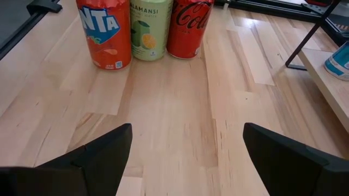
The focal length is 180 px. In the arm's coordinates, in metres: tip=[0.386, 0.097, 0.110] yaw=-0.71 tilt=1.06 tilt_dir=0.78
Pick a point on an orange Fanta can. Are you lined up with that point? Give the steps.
Orange Fanta can: at (104, 31)
Going straight down, the gripper lands at: (166, 183)
Gap right in the picture ≈ -0.096 m
Gap up in the picture ≈ 0.162 m
Picture right, in the arm's axes = (cos(yaw), sin(yaw)) = (cos(-0.71), sin(-0.71)) = (0.758, -0.652)
Picture up, in the arm's axes = (-sin(yaw), cos(yaw)) = (0.652, 0.758)
Move = gap right × picture right + gap up × picture up = -0.096 × (0.758, -0.652) + 0.162 × (0.652, 0.758) = (0.033, 0.185) m
New position = tip + move = (0.386, 0.097) + (0.033, 0.185) = (0.419, 0.282) m
Length of the move = √(0.033² + 0.185²) = 0.188 m
Lined up (within 0.02 m)? 0.188 ≥ 0.02, so no
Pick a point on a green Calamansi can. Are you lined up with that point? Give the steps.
Green Calamansi can: at (150, 28)
Going straight down, the gripper lands at: (166, 183)
Gap right in the picture ≈ -0.039 m
Gap up in the picture ≈ 0.197 m
Picture right, in the arm's axes = (cos(yaw), sin(yaw)) = (cos(-0.71), sin(-0.71)) = (0.758, -0.652)
Picture up, in the arm's axes = (-sin(yaw), cos(yaw)) = (0.652, 0.758)
Move = gap right × picture right + gap up × picture up = -0.039 × (0.758, -0.652) + 0.197 × (0.652, 0.758) = (0.099, 0.175) m
New position = tip + move = (0.386, 0.097) + (0.099, 0.175) = (0.485, 0.272) m
Length of the move = √(0.099² + 0.175²) = 0.201 m
Lined up (within 0.02 m)? 0.201 ≥ 0.02, so no
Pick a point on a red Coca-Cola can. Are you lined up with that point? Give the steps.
Red Coca-Cola can: at (188, 27)
Going straight down, the gripper lands at: (166, 183)
Gap right in the picture ≈ 0.022 m
Gap up in the picture ≈ 0.215 m
Picture right, in the arm's axes = (cos(yaw), sin(yaw)) = (cos(-0.71), sin(-0.71)) = (0.758, -0.652)
Picture up, in the arm's axes = (-sin(yaw), cos(yaw)) = (0.652, 0.758)
Move = gap right × picture right + gap up × picture up = 0.022 × (0.758, -0.652) + 0.215 × (0.652, 0.758) = (0.157, 0.149) m
New position = tip + move = (0.386, 0.097) + (0.157, 0.149) = (0.543, 0.246) m
Length of the move = √(0.157² + 0.149²) = 0.216 m
Lined up (within 0.02 m)? 0.216 ≥ 0.02, so no
